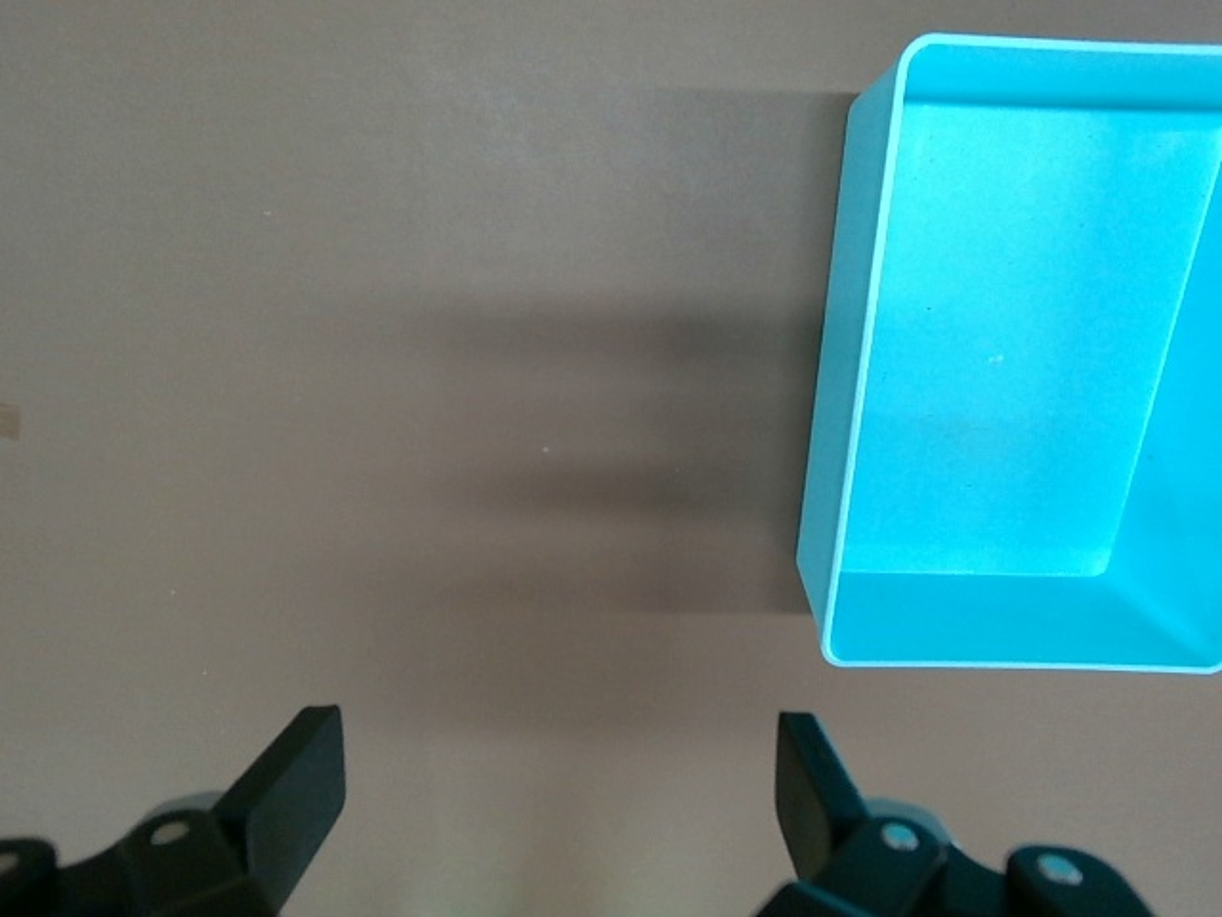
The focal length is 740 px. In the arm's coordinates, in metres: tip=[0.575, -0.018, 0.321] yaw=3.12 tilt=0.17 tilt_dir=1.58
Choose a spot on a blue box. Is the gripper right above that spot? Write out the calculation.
Blue box: at (1012, 507)
Where the gripper would land: (590, 409)
Offset right in the picture ≈ 0.288 m
Offset up in the picture ≈ -0.072 m
Picture right, in the arm's axes = (cos(yaw), sin(yaw)) = (cos(3.12), sin(3.12)) = (-1.000, 0.022)
Picture up, in the arm's axes = (-sin(yaw), cos(yaw)) = (-0.022, -1.000)
Move = offset right × picture right + offset up × picture up = 0.288 × (-1.000, 0.022) + (-0.072) × (-0.022, -1.000) = (-0.286, 0.078) m
New position = tip + move = (0.575, -0.018) + (-0.286, 0.078) = (0.289, 0.060) m
Length of the move = √((-0.286)² + 0.078²) = 0.296 m
Lined up (within 0.02 m)? 0.296 ≥ 0.02, so no
